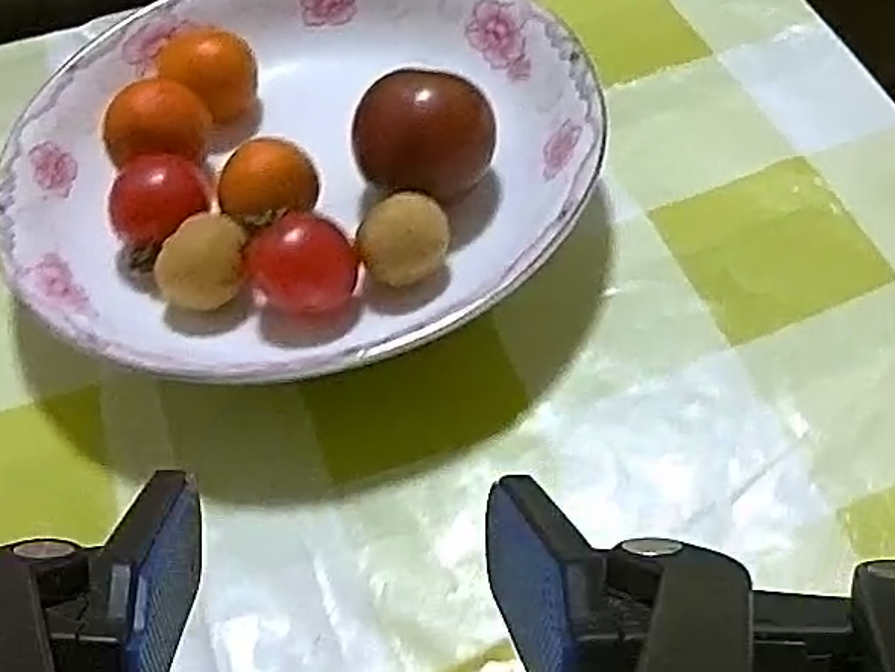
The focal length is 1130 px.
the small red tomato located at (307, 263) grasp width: 1.2 inches
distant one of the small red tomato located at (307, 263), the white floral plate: The white floral plate
